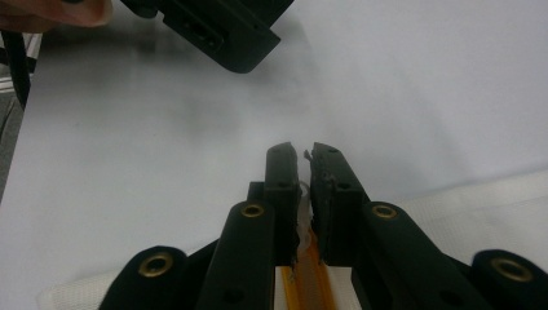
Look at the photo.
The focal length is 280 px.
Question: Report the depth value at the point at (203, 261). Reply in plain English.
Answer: By my estimate, the point at (203, 261) is 6.4 centimetres from the camera.

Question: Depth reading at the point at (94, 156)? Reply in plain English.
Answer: The point at (94, 156) has a depth from the camera of 13.8 centimetres.

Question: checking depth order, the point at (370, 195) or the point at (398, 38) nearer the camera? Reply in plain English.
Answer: Of the point at (370, 195) and the point at (398, 38), the shallower in depth is the point at (370, 195).

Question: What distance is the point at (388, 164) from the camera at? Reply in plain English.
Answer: The camera depth at the point at (388, 164) is 13.0 centimetres.

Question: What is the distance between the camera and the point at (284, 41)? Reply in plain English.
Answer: The picture puts the point at (284, 41) at a depth of 17.3 centimetres.

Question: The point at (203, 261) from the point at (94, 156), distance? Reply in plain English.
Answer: A string stretched from the point at (203, 261) to the point at (94, 156) would measure 10.6 centimetres.

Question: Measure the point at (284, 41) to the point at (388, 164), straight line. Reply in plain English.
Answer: The point at (388, 164) lies at a distance from the point at (284, 41) of about 9.8 centimetres.

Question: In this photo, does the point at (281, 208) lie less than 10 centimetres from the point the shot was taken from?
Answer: Yes.

